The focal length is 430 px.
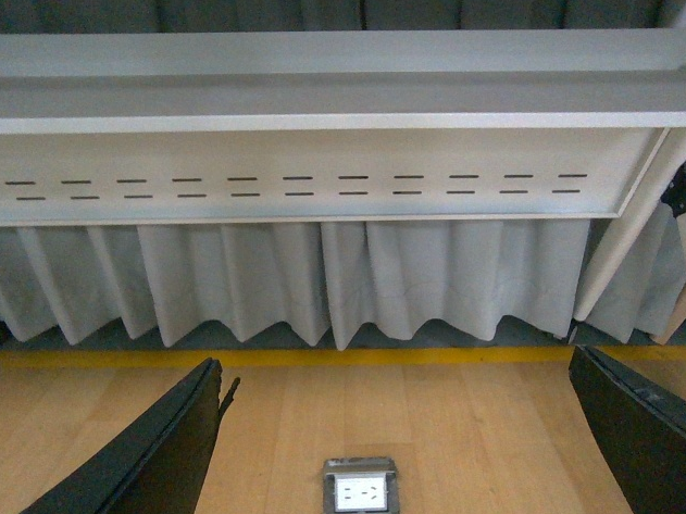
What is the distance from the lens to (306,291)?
0.819 m

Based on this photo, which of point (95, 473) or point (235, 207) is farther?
point (235, 207)

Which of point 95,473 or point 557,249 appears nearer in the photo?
point 95,473

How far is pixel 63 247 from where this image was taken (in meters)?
0.814

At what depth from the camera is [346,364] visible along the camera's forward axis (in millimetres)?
886

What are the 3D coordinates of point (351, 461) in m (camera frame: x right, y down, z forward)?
(0.014, 0.327, 0.685)

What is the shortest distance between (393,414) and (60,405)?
62.6cm

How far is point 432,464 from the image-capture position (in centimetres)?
70.3

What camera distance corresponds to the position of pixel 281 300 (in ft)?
2.889

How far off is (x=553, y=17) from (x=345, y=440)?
765 millimetres

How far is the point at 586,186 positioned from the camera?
0.698 metres

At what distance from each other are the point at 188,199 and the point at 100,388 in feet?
1.432

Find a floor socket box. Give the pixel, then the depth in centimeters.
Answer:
(360, 490), 64.2 centimeters

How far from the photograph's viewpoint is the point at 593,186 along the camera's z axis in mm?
696

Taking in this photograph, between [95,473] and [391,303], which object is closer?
[95,473]

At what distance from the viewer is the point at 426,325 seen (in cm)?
96.6

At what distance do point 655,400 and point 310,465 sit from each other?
711 mm

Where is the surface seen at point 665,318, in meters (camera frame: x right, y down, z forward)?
(0.623, 0.120, 0.823)
